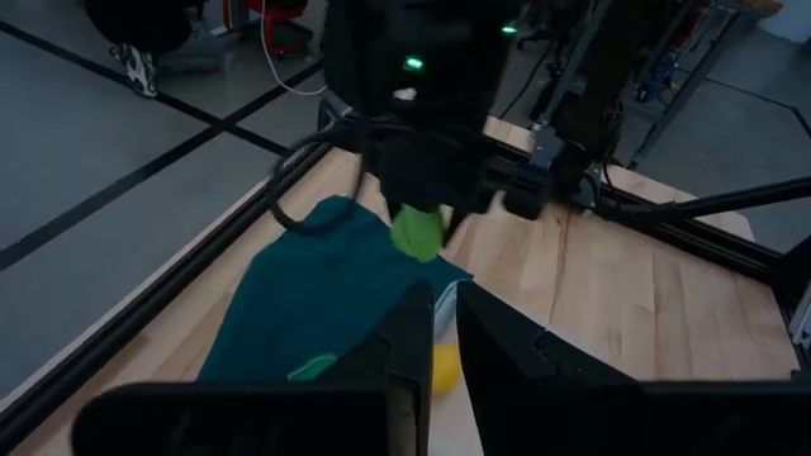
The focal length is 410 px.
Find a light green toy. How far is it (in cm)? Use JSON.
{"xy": [418, 227], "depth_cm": 36.4}
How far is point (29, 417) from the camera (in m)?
0.324
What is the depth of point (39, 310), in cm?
122.8
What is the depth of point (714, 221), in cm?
72.3
